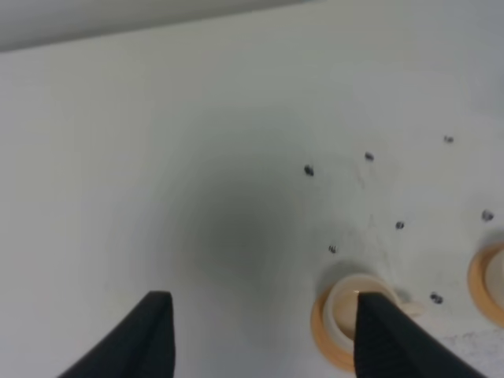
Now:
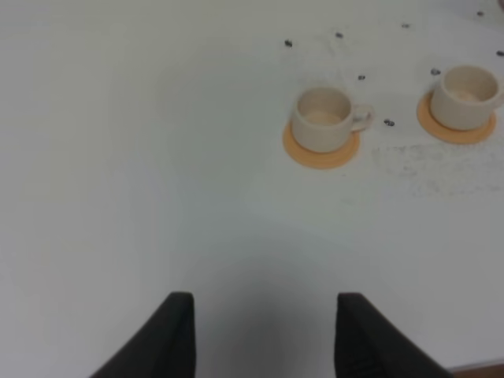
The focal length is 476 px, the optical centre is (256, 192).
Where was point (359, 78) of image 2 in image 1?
[397, 226]
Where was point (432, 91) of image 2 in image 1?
[487, 254]
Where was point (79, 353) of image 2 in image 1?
out of view
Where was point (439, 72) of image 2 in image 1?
[491, 217]
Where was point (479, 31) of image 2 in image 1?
out of view
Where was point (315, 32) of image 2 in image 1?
[340, 152]
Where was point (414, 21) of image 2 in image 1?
[458, 133]
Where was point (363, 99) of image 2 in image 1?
[403, 260]
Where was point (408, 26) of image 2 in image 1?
[451, 141]
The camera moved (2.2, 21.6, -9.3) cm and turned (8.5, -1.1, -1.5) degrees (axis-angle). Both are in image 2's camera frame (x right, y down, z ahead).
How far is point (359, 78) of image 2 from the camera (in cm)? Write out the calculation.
Same point in image 1: (397, 226)
Lens distortion: small
Without the rotation = (397, 226) rotated by (-8.5, 1.1, 1.5) degrees = (408, 303)
Parallax in y = 303 − 78 = 225 px
Pixels from centre = 303 − 192 = 111 px
Depth = (focal length × move down − pixels from centre × move ahead) ÷ parallax = (476 × 21.6 − 111 × (-9.3)) ÷ 225 = (10281.6 − (-1032.3)) ÷ 225 = 11313.9 ÷ 225 = 50.3 cm
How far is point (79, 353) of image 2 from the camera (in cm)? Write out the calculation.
Same point in image 1: out of view, so can't triangulate
Depth ≈ 34.1 cm
